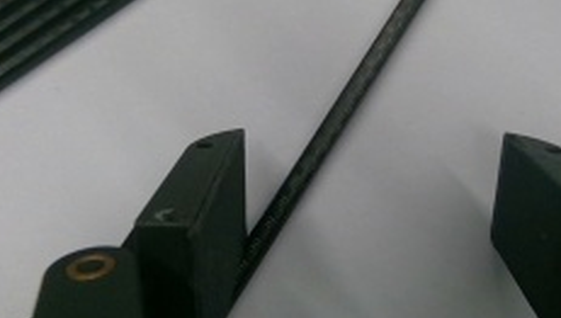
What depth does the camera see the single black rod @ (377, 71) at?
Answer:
It's about 4.8 inches away.
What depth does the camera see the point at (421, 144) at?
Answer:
It's about 4.6 inches away.
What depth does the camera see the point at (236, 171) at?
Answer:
It's about 3.5 inches away.
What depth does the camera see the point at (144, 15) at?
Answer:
It's about 5.1 inches away.
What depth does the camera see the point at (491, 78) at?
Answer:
It's about 4.7 inches away.
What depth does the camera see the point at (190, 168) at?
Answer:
It's about 3.2 inches away.
